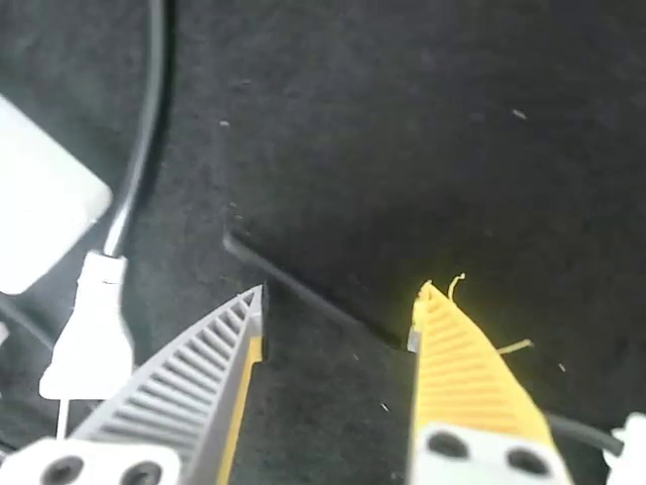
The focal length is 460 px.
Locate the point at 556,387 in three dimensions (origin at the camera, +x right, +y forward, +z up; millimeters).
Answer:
(75, 141, -46)

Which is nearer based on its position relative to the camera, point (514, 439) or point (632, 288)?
point (514, 439)

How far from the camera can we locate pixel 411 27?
10.7 cm

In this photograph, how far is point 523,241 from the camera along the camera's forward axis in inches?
4.94

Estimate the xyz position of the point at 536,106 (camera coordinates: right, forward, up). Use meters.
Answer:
(0.056, 0.114, 0.032)

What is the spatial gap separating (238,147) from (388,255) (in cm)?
4.9

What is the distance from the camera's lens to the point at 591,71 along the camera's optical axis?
11.2 centimetres

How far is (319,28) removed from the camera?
10.6 centimetres

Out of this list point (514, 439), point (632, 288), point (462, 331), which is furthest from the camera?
point (632, 288)

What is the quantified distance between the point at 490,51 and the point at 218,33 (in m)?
0.064

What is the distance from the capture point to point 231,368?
0.310 feet

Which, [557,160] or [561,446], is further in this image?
[561,446]

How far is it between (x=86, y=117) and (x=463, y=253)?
10.2cm

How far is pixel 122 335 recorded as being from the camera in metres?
0.122

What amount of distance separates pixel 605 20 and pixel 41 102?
0.441 feet

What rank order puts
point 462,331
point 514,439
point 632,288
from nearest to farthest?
1. point 514,439
2. point 462,331
3. point 632,288

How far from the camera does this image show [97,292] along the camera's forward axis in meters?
0.117

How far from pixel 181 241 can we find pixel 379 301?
5.7 cm

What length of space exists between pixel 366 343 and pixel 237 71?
8.1 centimetres

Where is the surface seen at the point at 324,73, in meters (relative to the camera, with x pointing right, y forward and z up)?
(0.003, 0.109, 0.039)

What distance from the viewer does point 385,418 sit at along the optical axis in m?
0.143

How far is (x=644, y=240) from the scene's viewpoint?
0.416 feet
